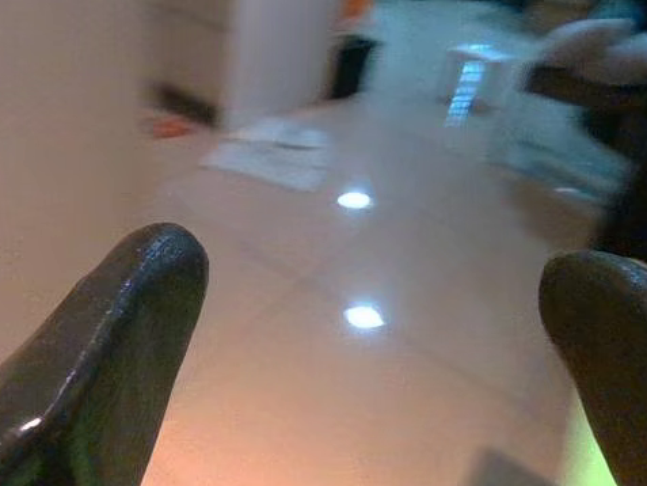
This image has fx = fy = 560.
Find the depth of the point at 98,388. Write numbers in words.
six centimetres
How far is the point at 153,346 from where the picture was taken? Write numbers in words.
eight centimetres
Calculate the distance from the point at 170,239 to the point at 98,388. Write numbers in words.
three centimetres
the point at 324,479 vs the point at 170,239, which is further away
the point at 324,479
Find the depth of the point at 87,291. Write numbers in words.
seven centimetres
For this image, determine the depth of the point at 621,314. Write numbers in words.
eight centimetres
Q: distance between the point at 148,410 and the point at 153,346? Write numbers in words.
one centimetre
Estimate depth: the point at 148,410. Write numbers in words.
eight centimetres
